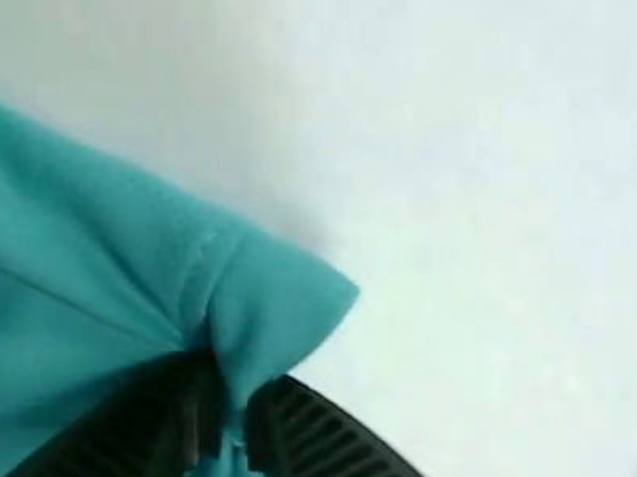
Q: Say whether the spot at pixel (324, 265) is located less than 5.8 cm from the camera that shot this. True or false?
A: false
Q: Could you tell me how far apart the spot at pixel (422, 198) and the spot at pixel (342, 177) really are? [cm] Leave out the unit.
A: 1.3
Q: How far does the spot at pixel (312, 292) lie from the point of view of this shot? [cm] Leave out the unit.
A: 11.6
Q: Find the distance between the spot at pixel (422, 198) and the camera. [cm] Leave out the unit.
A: 11.9
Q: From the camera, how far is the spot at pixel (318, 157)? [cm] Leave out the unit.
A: 11.5
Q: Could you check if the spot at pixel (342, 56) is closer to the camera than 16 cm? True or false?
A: true
